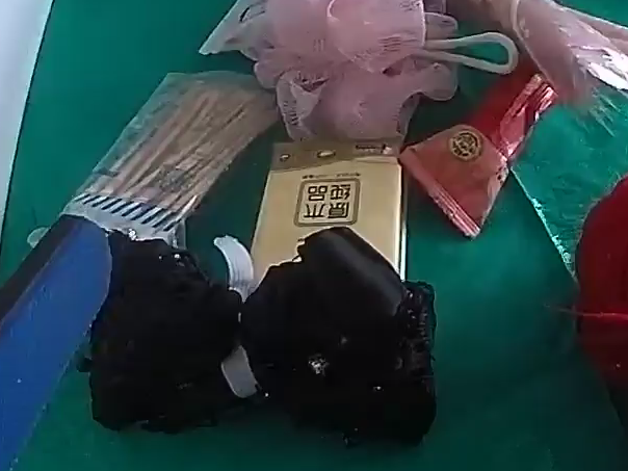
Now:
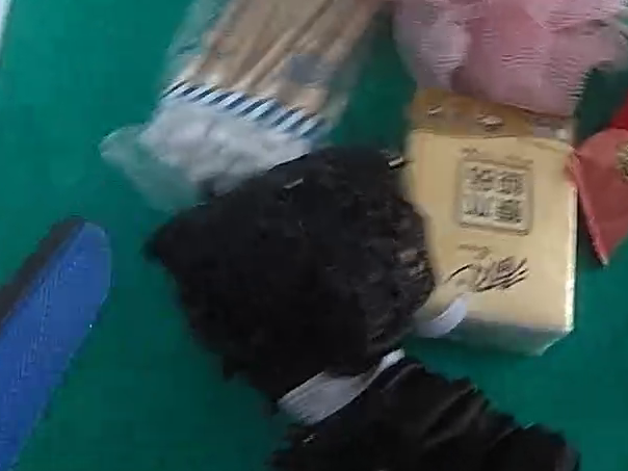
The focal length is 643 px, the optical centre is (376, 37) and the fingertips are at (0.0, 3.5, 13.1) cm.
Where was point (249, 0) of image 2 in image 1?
[157, 129]
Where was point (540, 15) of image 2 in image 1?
[364, 64]
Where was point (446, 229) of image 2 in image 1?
[289, 230]
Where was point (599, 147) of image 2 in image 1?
[432, 143]
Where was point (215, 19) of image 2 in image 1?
[125, 151]
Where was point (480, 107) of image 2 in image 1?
[323, 146]
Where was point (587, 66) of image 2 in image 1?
[410, 93]
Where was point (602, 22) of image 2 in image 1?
[417, 55]
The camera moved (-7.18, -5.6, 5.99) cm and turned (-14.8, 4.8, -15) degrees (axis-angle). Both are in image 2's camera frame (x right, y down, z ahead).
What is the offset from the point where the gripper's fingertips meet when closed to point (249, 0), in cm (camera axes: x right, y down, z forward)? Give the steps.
In image 1: (157, 129)
Lens distortion: too large to triangulate
Estimated depth ≈ 20.7 cm
Right of the camera = (x - centre x) * depth / focal length = (249 - 376) * 20.7 / 643 = -4.1 cm
Down from the camera = (y - centre y) * depth / focal length = (0 - 37) * 20.7 / 643 = -1.2 cm
Offset = (right, down, depth) - fingertips = (-4.1, -1.2, 20.7) - (0.0, 3.5, 13.1) = (-4.1, -4.7, 7.6) cm
Between the fingers? no
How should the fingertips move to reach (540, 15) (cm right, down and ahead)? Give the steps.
In image 1: (364, 64)
Lens distortion: small
With the camera's turn undone = (364, 64) rotated by (14.8, -4.8, 15) degrees = (325, -114)
Parallax in x = 325 - 540 = -215 px
Pixels from centre = 325 - 376 = -51 px
Depth = (focal length * move right - pixels from centre * move ahead) / parallax = (643 * (-7.18) - (-51) * 5.99) / (-215) = (-4616.74 - (-305.49)) / (-215) = -4311.25 / (-215) = 20.1 cm
Right of the camera = (x - centre x) * depth / focal length = (540 - 376) * 20.1 / 643 = 5.1 cm
Down from the camera = (y - centre y) * depth / focal length = (15 - 37) * 20.1 / 643 = -0.7 cm
Offset = (right, down, depth) - fingertips = (5.1, -0.7, 20.1) - (0.0, 3.5, 13.1) = (5.1, -4.2, 7.0) cm
Between the fingers? no
